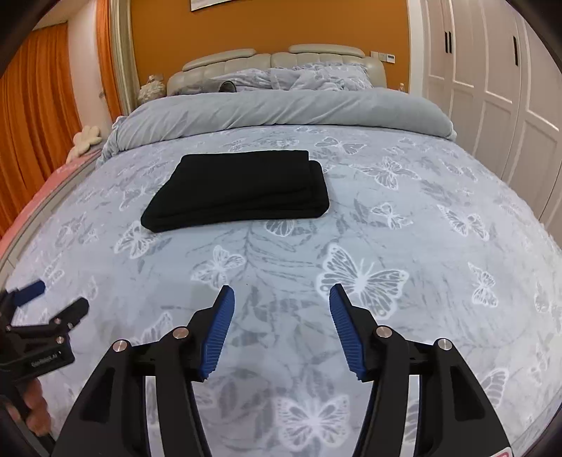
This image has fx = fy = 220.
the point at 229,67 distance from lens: 1333 millimeters
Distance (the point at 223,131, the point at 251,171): 588 millimeters
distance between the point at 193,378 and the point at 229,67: 1942 millimeters
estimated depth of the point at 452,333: 176 millimeters
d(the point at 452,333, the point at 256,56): 2025 millimeters
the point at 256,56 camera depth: 1339 millimeters
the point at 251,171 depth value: 366 millimeters
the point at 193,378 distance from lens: 62 millimeters
